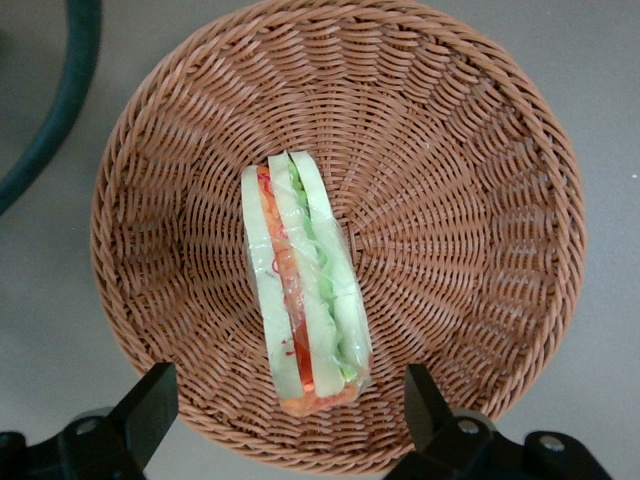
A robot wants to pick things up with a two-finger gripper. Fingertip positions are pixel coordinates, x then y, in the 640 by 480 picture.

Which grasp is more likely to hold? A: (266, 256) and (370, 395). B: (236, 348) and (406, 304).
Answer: B

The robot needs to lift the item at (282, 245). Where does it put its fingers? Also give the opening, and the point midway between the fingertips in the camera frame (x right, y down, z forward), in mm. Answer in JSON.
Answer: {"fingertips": [[255, 324], [376, 302]], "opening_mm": 61, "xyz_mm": [-4, 34, 192]}

